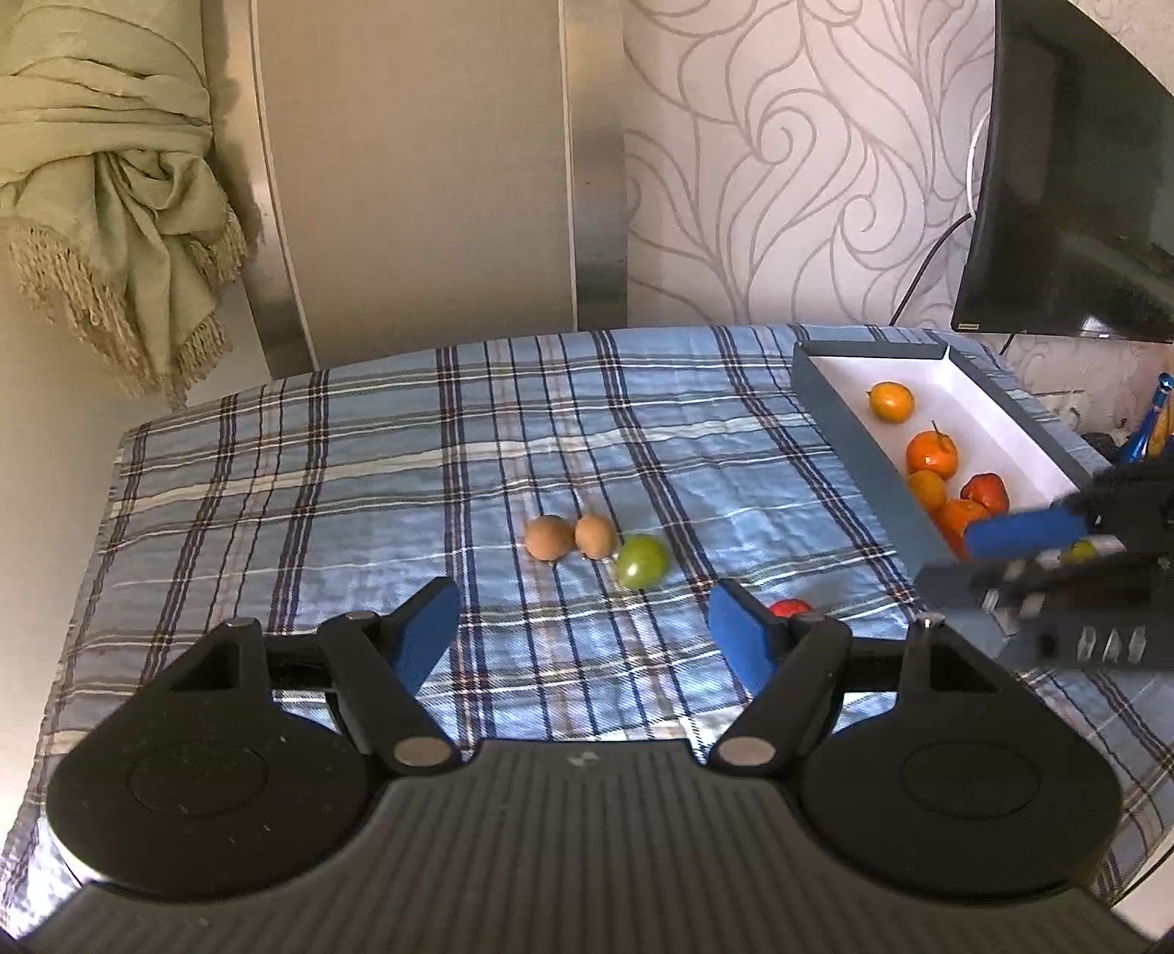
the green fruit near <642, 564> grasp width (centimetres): 3
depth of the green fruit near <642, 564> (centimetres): 27
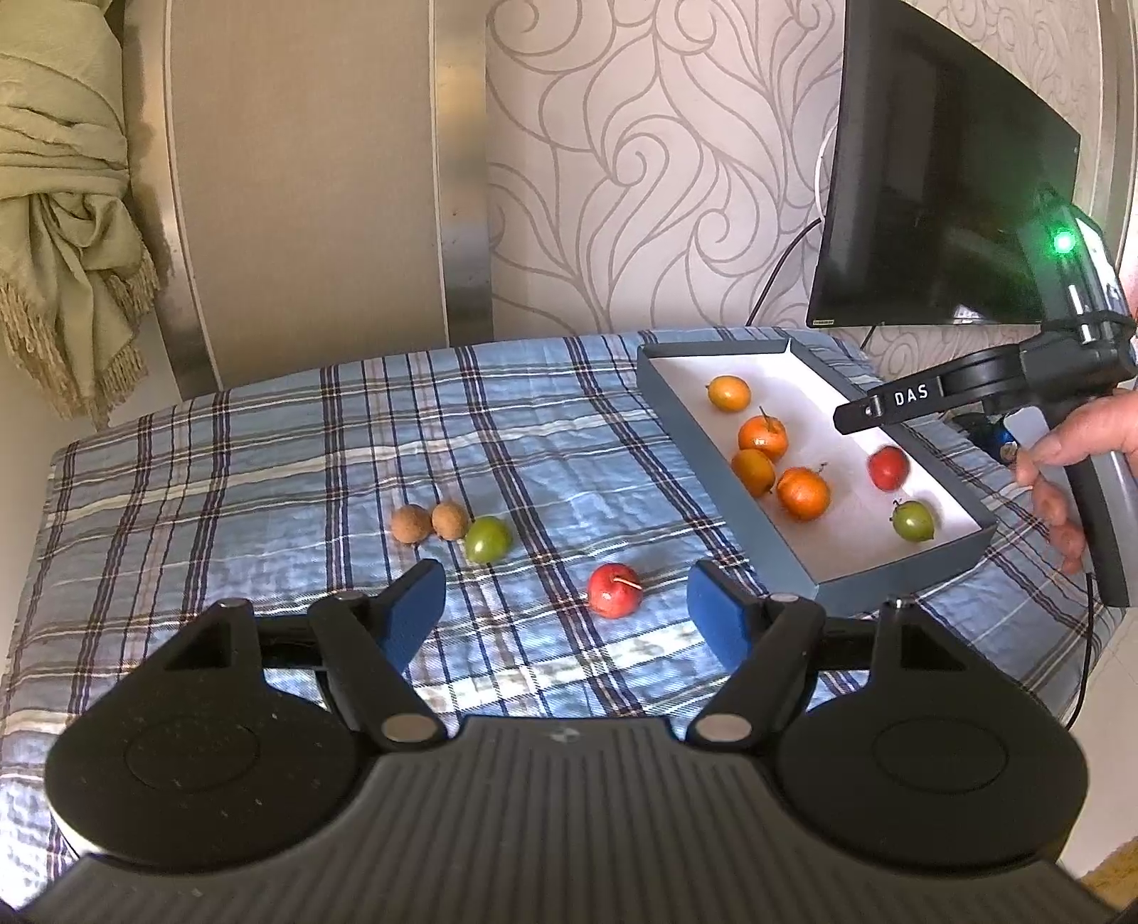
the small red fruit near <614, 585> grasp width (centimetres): 3
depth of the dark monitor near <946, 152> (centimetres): 59
